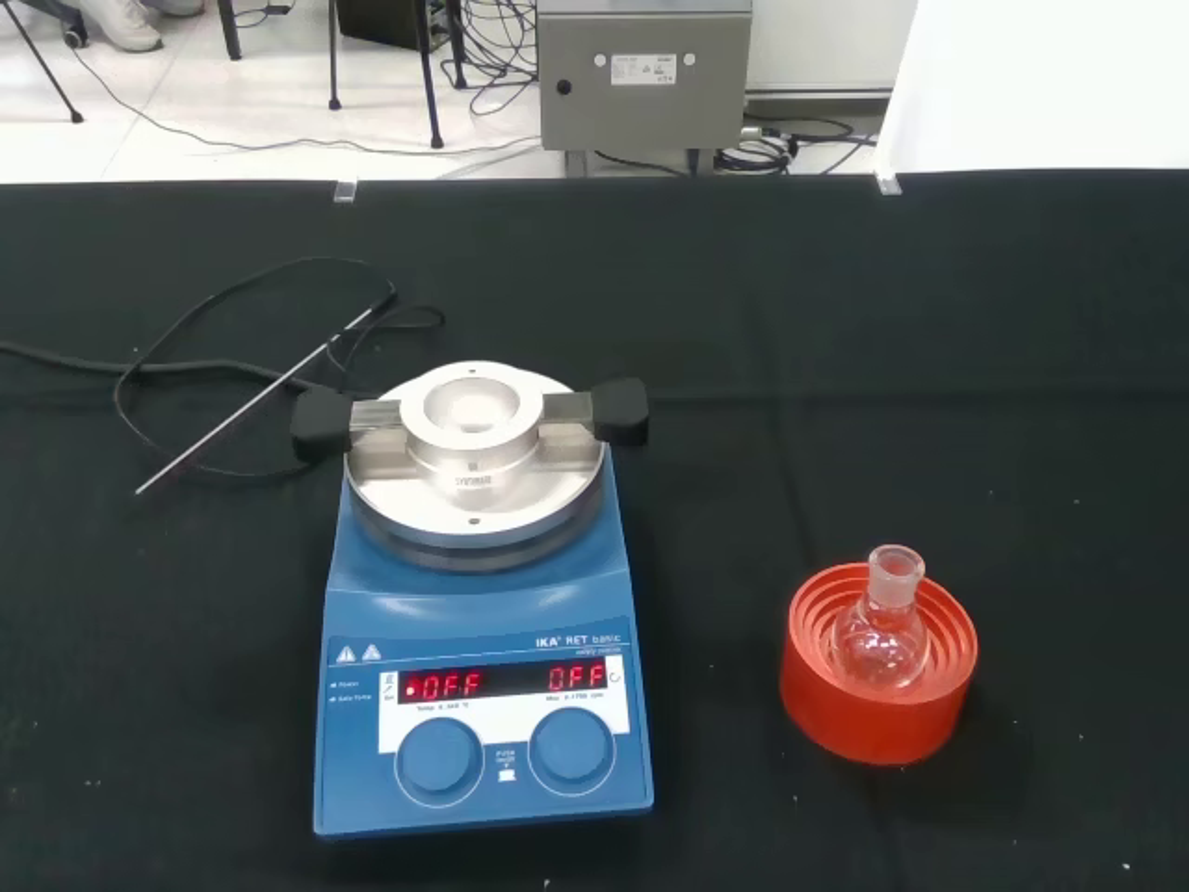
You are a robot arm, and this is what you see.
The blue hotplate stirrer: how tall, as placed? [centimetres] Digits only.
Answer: 11.7
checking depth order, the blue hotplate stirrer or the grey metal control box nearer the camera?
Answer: blue hotplate stirrer
